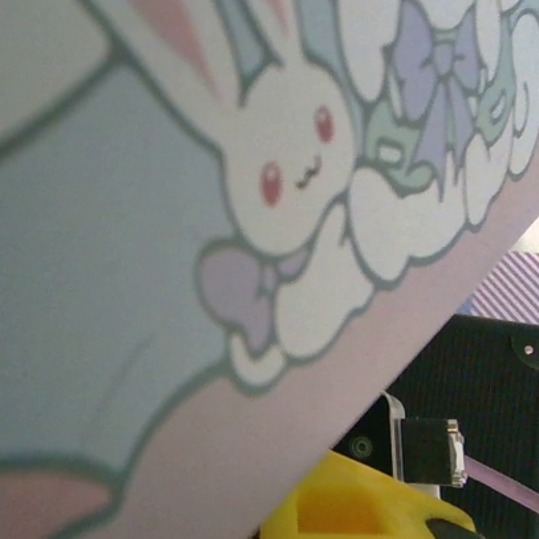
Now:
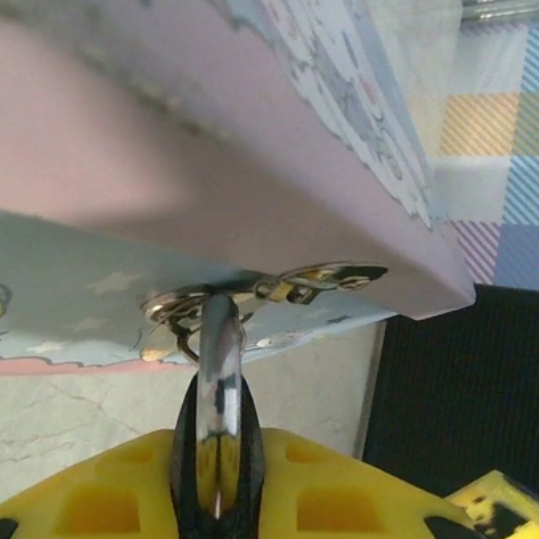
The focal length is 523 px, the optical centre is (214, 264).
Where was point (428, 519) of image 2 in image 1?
on the gripper
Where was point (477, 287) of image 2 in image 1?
hidden
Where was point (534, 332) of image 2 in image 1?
[446, 352]
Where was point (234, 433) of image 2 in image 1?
moved
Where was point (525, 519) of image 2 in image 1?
out of view
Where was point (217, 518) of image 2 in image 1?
out of view
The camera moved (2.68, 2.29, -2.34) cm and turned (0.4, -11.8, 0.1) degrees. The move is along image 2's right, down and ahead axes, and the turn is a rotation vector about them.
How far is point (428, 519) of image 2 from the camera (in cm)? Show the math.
In image 1: it moves with the camera, so can't triangulate
Estimated depth ≈ 6.2 cm
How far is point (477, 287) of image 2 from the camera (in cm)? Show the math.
In image 1: hidden, so can't triangulate
Estimated depth ≈ 44.9 cm
